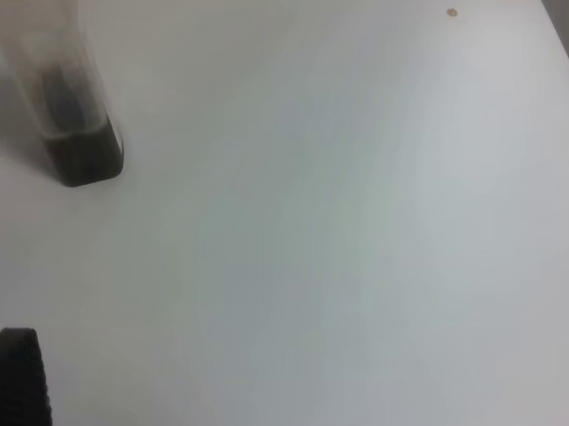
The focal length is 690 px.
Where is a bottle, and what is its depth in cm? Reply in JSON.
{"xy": [47, 57], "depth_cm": 34.3}
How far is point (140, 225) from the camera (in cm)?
41.4
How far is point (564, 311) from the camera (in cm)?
38.7
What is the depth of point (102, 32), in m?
0.51
